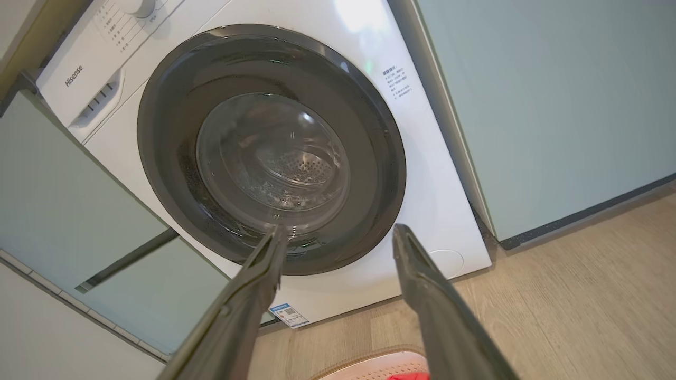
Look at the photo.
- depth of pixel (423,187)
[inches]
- Pixel (423,187) lies at roughly 20.2 inches from the camera.
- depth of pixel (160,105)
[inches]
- Pixel (160,105) lies at roughly 16.9 inches from the camera.
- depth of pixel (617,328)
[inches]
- Pixel (617,328) lies at roughly 16.8 inches from the camera.
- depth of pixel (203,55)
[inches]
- Pixel (203,55) lies at roughly 15.5 inches from the camera.
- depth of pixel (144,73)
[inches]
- Pixel (144,73) lies at roughly 17.4 inches from the camera.
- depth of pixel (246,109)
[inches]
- Pixel (246,109) lies at roughly 18.3 inches from the camera.
